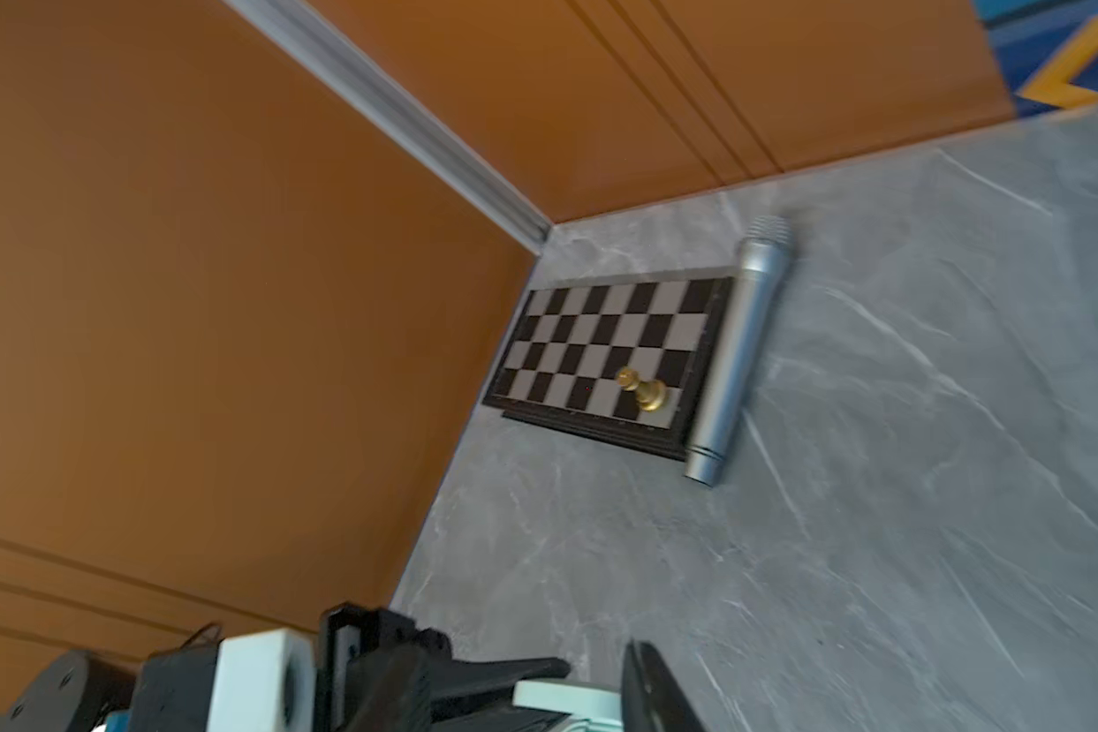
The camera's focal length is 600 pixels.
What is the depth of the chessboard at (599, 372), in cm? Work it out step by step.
Physical span ≈ 17.1 cm
Edges: (583, 436), (623, 278)
Span in the image = √((623 - 583)² + (436 - 278)²) = 163 px
Distance from the camera = focal length · physical span / span in the image = 600 · 17.1 / 163 = 62.9 cm
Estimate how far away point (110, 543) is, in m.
0.650
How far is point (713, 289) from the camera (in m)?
0.550
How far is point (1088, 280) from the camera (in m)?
0.371
